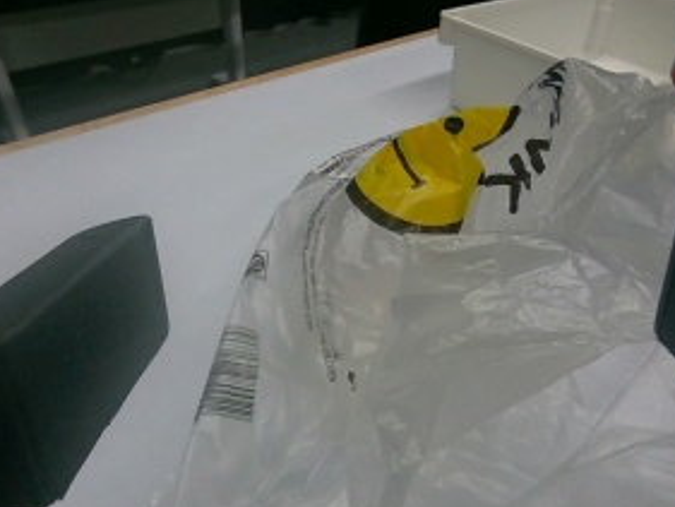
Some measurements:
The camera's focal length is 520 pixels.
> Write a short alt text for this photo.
A crumpled clear plastic bag with a yellow and black print lies on a white surface between dark gripper fingers.
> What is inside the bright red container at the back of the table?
The container at the back is white or cream rather than red, and its contents can't be seen from here.
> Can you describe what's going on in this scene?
A gripper's dark fingers show at the left and right edges, with a wrinkled see-through plastic bag between them on a white tabletop. The bag has a yellow and black design, some black lettering and a barcode. A pale open container stands behind it, and the background past the table edge is dark.
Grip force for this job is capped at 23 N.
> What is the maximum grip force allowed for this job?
The grip force is capped at 23 N.
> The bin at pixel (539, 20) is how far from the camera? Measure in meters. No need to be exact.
0.52 m
